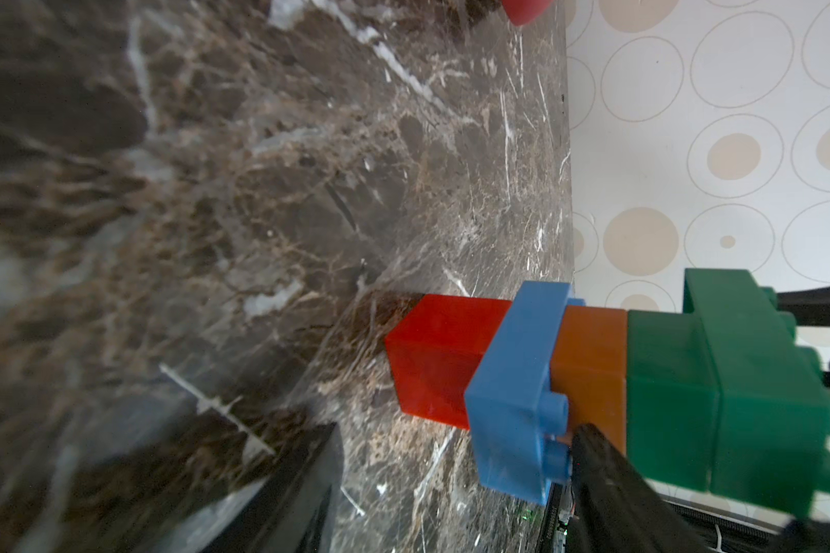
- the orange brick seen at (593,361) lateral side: right
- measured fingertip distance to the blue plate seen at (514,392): 0.9 inches
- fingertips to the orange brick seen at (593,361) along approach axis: 0.3 inches
